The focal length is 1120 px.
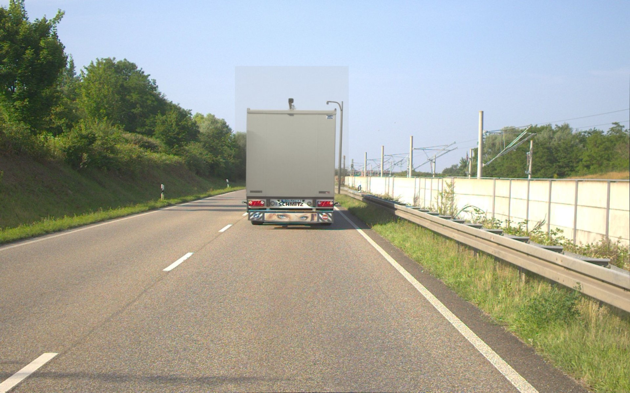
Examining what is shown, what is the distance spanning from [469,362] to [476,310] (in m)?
3.34

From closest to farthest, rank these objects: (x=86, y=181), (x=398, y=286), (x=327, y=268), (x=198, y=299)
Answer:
1. (x=198, y=299)
2. (x=398, y=286)
3. (x=327, y=268)
4. (x=86, y=181)

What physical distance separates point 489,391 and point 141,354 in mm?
3065

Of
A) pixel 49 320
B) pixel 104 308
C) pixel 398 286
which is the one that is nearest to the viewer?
pixel 49 320

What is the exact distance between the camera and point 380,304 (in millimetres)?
12969

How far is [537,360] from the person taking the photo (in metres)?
9.30

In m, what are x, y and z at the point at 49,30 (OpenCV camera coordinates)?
(-11.76, -7.20, 50.16)

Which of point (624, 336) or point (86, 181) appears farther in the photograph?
point (86, 181)

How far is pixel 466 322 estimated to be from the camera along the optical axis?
450 inches

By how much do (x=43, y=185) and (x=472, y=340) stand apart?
108 ft

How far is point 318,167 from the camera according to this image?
30.0 meters

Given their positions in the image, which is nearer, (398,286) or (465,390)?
(465,390)

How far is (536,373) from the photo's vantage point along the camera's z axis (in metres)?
8.66

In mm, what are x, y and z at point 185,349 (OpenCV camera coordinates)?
(-1096, 1344, 9660)

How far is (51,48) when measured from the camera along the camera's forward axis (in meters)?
49.8

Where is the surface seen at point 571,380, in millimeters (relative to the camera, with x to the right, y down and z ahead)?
(1911, 1382, 8314)

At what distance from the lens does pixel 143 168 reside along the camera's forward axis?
70.4 meters

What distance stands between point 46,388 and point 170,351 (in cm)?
176

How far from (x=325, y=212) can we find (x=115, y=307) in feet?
58.0

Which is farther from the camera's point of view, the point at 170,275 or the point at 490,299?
the point at 170,275

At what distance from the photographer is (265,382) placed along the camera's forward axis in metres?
8.16

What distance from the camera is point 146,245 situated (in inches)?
890

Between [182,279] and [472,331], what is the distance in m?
5.94
